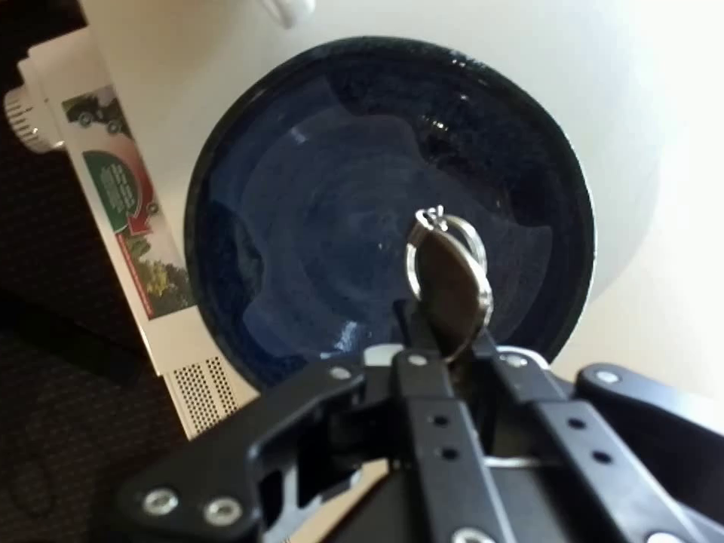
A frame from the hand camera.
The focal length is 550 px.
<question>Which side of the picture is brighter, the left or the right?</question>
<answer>The right side is much brighter.</answer>
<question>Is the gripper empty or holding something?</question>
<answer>It is holding something.</answer>
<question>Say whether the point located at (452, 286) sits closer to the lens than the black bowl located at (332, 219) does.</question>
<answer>Yes</answer>
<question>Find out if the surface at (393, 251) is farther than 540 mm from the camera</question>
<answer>No</answer>
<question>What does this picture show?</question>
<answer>A black robotic gripper holds a dark item with shiny metal rings above a dark blue bowl on a white surface.</answer>
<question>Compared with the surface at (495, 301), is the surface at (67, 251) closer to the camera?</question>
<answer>No</answer>
